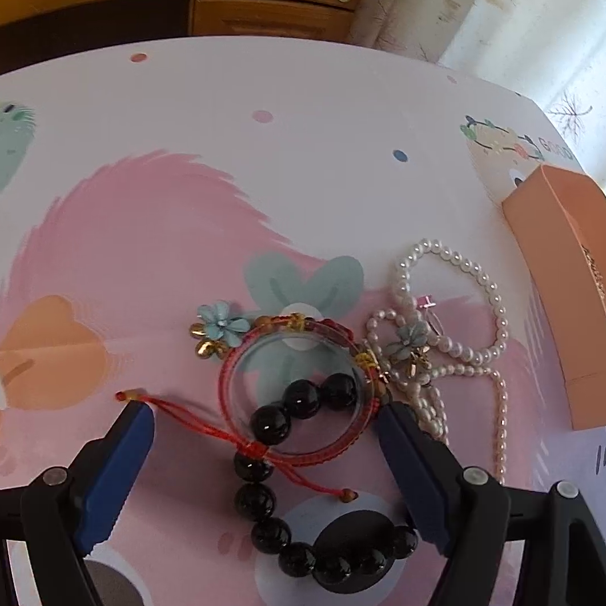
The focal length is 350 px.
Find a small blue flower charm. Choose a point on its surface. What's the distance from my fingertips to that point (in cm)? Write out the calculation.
Where the fingertips would meet: at (266, 397), depth ≈ 13.1 cm
Small blue flower charm: at (227, 329), depth ≈ 14.3 cm
Forward = object depth − fingertip depth = 14.3 − 13.1 = 1.2 cm
Right of the fingertips ≈ -1.6 cm
Down from the fingertips ≈ -2.5 cm
Distance = √(forward² + right² + down²) = √(1.2² + (-1.6)² + (-2.5)²) = 3.2 cm
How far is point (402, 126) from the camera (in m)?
0.22
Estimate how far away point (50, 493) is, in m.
0.06
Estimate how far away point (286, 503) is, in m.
0.12
